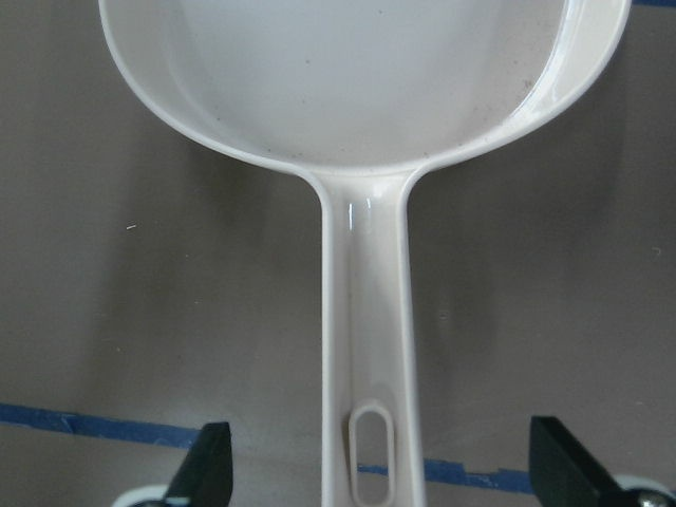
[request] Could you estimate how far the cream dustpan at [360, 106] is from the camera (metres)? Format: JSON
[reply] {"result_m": 0.237}
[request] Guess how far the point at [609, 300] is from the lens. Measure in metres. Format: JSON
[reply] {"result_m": 0.228}
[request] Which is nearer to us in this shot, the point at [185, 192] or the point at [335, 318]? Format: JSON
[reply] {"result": "point at [335, 318]"}
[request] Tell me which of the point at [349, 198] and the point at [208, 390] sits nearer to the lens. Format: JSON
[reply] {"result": "point at [349, 198]"}
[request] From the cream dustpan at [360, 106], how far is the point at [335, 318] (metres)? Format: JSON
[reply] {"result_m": 0.122}
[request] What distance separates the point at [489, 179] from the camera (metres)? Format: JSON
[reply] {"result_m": 0.234}
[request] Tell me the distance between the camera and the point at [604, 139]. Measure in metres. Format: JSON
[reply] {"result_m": 0.231}
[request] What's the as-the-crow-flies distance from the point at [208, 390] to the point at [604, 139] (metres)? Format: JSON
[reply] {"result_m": 0.224}
